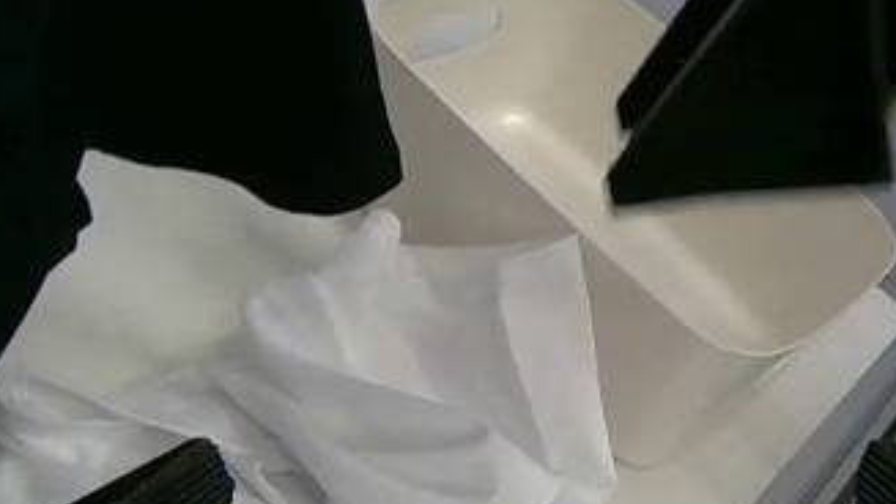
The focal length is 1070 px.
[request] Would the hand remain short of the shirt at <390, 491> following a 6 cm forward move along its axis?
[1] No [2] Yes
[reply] 2
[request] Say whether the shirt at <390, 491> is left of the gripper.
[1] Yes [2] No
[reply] 1
